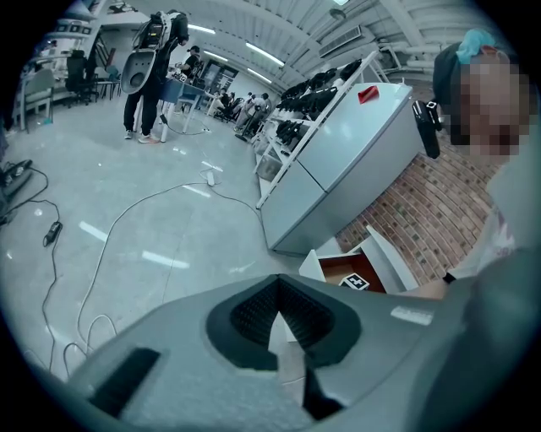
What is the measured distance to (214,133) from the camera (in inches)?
98.53

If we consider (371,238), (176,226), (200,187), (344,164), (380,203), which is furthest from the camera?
(200,187)

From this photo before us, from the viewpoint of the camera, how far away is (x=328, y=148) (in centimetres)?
78.0

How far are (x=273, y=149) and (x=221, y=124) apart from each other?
10.733ft

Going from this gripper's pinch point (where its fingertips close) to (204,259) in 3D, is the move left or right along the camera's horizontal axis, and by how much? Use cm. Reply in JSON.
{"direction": "left", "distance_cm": 44.5}

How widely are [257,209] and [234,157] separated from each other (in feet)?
4.340

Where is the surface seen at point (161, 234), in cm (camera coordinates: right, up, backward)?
(-70.5, -14.2, -62.5)

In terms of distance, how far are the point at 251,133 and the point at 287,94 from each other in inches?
93.91

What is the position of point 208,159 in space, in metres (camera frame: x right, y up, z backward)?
(-0.929, 0.742, -1.578)

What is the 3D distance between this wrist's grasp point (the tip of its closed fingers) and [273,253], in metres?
1.021

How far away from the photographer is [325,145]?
0.813 m

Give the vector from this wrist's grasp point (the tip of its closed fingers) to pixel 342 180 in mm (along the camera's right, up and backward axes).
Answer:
(393, 239, -583)

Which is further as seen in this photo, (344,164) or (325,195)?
(325,195)

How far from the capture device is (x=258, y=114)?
3.437 meters

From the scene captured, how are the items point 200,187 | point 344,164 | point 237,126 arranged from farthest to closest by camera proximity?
point 237,126 → point 200,187 → point 344,164

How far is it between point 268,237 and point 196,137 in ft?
7.243

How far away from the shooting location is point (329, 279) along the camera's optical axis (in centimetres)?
51.8

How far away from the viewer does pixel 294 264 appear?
3.720ft

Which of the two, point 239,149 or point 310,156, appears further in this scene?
point 239,149

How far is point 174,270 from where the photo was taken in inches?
21.78

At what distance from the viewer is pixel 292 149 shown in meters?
1.292

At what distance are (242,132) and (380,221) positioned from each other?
4.449 meters

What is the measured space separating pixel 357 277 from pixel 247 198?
51.35 inches

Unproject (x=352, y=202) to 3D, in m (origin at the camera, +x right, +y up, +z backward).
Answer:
(0.565, 0.074, -0.852)

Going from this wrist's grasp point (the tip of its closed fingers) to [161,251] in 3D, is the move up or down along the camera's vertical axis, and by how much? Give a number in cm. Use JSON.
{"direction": "down", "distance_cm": 17.2}

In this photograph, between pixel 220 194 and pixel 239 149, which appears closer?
pixel 220 194

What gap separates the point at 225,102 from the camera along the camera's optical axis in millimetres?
3578
